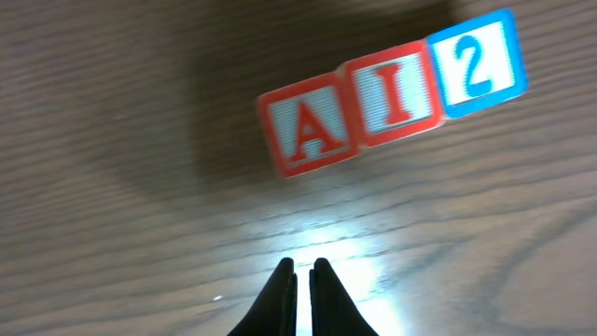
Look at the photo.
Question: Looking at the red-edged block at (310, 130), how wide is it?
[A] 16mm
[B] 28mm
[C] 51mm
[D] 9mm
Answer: B

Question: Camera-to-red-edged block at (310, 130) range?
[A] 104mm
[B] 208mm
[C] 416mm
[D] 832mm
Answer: A

